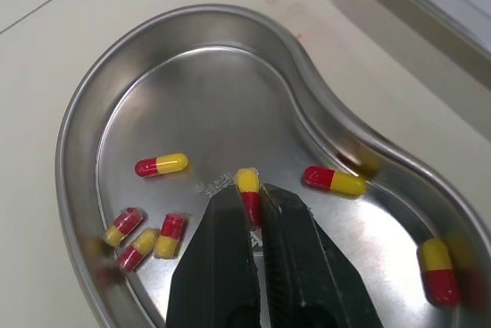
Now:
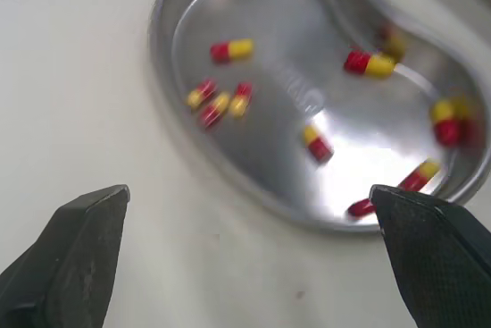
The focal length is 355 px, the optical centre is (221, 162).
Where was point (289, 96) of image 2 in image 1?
hidden
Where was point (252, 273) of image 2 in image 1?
out of view
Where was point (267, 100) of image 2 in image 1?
hidden
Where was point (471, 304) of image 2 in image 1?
on the gripper
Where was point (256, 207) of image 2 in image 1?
out of view
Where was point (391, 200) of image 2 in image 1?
on the gripper
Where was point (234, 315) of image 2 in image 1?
out of view
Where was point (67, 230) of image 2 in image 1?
on the gripper
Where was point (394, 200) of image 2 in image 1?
on the gripper
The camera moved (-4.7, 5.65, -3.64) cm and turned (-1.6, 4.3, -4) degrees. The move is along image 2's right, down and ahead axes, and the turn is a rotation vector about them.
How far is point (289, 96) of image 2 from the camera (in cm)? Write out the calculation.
In image 1: hidden, so can't triangulate
Depth by eye ~ 18.2 cm
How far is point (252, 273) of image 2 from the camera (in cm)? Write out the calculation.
In image 1: out of view, so can't triangulate
Depth by eye ~ 15.3 cm
